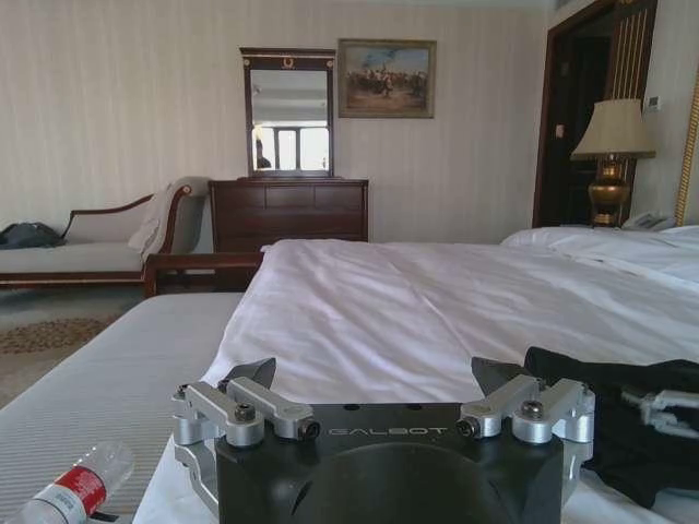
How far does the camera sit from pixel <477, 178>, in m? 3.789 meters
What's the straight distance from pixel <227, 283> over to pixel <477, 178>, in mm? 2302 millimeters
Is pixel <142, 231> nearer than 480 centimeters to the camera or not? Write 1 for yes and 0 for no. 1
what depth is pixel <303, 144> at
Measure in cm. 354.7 centimeters
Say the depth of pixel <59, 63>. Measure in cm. 326.7 centimeters
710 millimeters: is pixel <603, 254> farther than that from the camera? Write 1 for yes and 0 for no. 1
